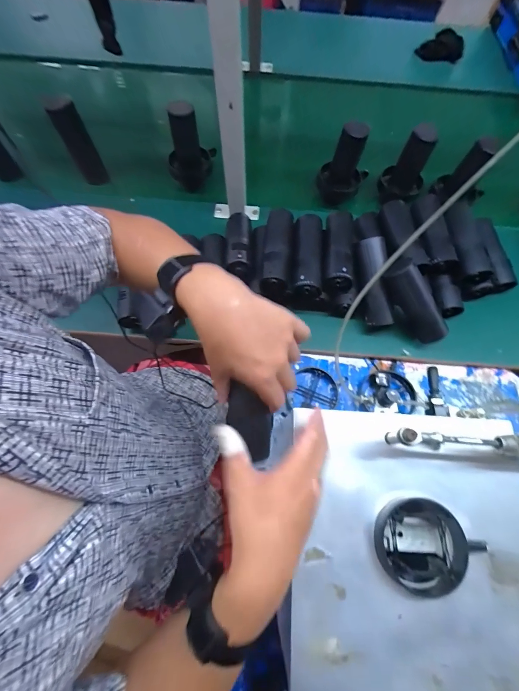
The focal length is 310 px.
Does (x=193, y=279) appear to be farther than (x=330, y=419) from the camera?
No

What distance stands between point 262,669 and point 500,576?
34.7 centimetres

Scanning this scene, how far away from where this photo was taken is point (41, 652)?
200 millimetres

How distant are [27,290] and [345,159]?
0.667 meters

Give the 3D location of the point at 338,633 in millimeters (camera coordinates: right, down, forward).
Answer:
(87, 316, 335)

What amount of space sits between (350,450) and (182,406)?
338 mm

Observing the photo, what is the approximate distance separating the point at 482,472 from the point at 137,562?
0.430 metres

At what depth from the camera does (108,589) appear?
0.845 ft

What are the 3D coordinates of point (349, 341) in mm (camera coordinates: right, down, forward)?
(181, -8, 612)

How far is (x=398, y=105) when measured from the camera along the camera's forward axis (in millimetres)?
1049

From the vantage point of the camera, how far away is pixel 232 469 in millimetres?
306

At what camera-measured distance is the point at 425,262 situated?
1.894ft

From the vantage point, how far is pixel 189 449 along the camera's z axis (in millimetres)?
489

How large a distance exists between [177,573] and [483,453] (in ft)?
1.333

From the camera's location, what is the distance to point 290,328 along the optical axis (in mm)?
324

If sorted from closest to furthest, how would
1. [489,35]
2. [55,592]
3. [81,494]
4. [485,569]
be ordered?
[55,592], [81,494], [485,569], [489,35]

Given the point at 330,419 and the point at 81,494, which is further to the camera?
the point at 330,419

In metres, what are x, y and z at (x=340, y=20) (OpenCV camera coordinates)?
(0.278, -1.114, 1.048)

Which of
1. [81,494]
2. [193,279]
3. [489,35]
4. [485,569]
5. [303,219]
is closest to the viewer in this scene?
[81,494]

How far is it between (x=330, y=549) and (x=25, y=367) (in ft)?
1.218

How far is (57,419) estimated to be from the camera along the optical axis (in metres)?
0.243

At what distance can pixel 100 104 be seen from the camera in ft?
3.334

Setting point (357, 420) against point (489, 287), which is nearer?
point (357, 420)
